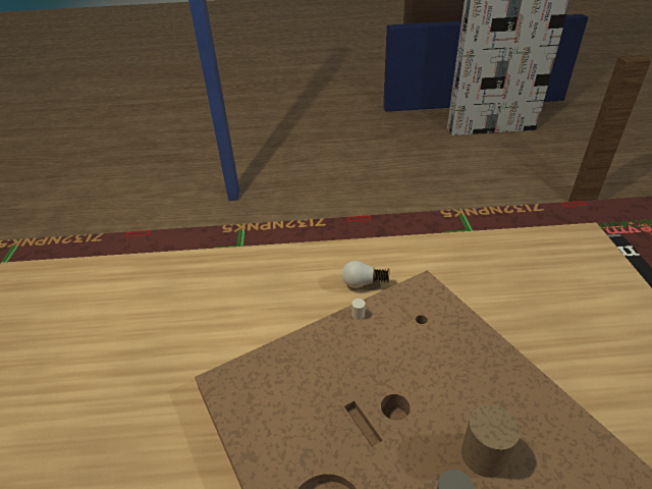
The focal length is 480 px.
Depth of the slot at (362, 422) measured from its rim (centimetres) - 0.6 cm
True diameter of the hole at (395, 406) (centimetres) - 1.6 cm
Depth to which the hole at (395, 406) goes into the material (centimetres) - 1.3 cm
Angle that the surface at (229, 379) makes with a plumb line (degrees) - 90 deg
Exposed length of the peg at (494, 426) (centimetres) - 2.7 cm
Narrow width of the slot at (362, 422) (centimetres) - 0.7 cm
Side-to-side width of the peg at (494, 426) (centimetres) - 2.3 cm
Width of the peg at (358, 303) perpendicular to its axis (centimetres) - 0.9 cm
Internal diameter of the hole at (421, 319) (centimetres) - 0.8 cm
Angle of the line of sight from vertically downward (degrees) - 51 deg
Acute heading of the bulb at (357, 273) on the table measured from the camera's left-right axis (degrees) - 6 deg
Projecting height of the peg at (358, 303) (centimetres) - 1.1 cm
